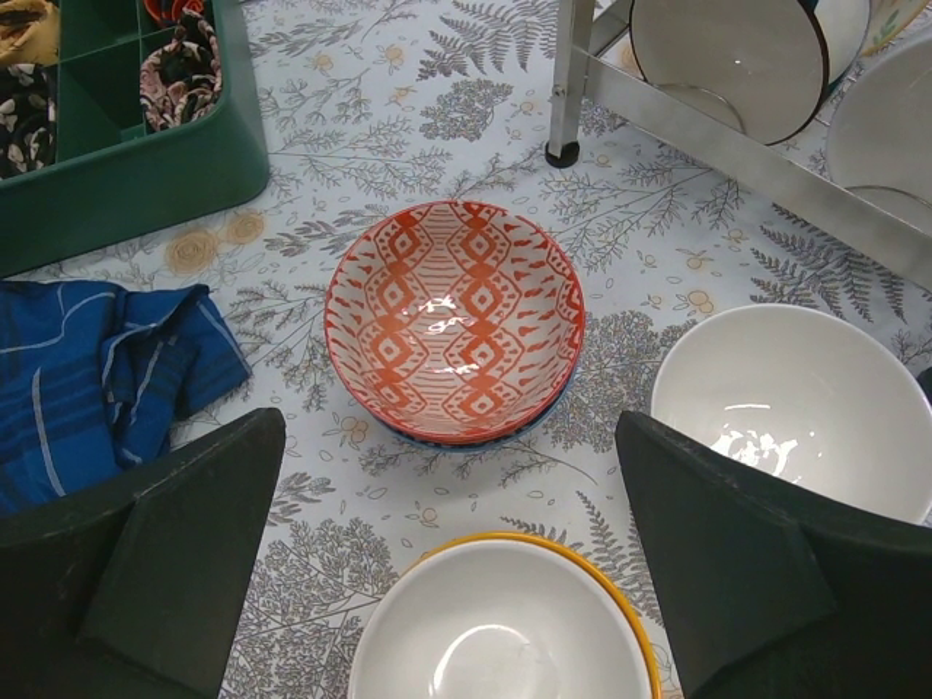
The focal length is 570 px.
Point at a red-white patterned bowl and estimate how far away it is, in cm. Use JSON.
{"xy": [455, 326], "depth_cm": 30.5}
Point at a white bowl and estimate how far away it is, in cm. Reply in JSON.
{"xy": [503, 618], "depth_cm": 26.9}
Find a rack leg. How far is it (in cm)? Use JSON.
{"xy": [564, 152], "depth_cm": 38.0}
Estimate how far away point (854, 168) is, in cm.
29.5
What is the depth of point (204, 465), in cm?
10.4
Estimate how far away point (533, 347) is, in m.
0.289
